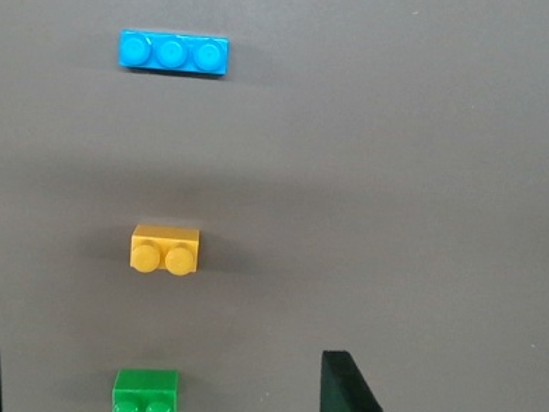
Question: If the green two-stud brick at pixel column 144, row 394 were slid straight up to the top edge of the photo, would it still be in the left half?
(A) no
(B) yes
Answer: B

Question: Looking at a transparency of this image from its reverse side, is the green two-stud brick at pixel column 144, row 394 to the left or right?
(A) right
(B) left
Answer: A

